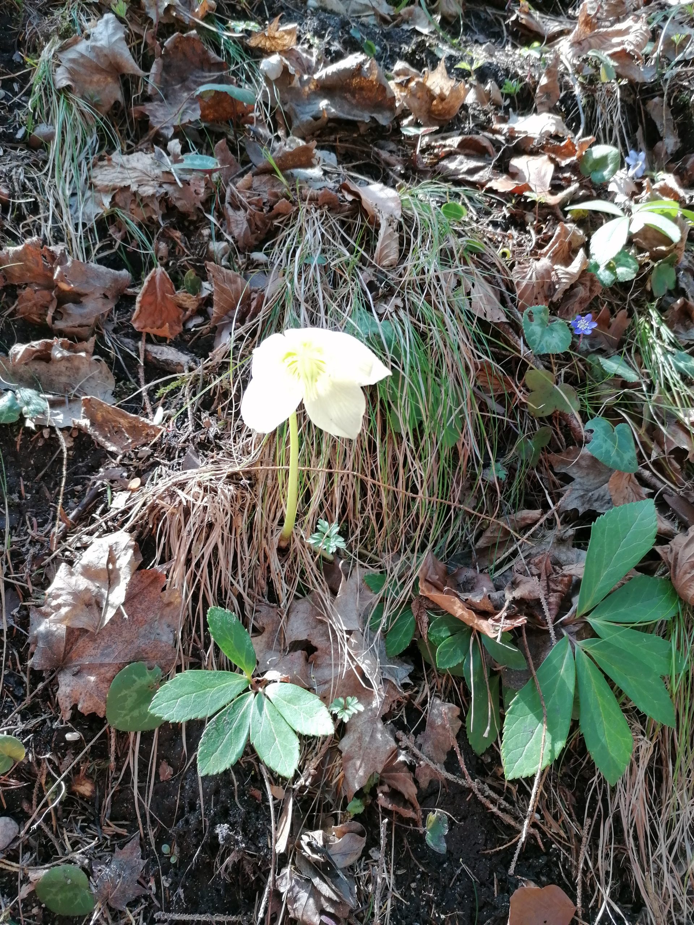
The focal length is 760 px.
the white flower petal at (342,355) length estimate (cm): 4.6
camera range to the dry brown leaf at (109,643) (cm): 37.6
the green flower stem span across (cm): 0.5
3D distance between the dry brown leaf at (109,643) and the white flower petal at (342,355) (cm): 18.3
